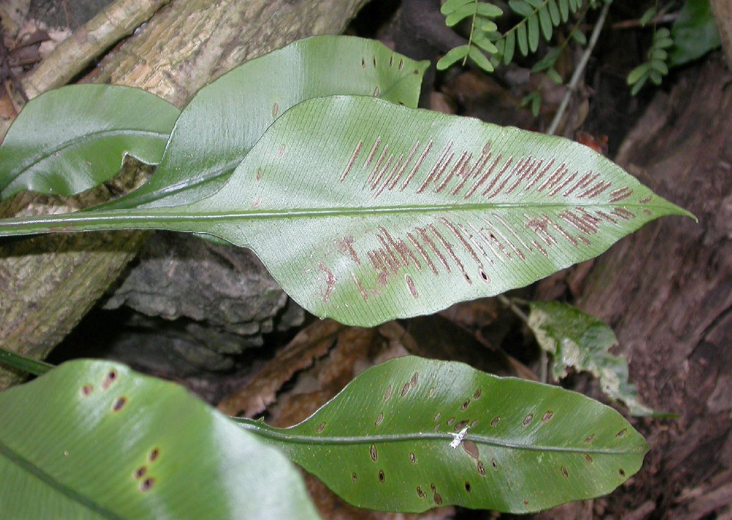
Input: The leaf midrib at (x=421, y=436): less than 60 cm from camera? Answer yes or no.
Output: Yes.
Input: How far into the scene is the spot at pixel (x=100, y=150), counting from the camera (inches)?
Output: 9
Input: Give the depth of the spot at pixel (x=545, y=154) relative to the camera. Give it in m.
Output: 0.21
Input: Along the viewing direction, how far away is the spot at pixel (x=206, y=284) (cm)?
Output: 32
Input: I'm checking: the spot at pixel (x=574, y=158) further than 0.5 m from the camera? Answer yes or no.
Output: No.
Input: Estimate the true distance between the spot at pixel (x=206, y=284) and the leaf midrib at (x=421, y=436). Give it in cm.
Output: 13
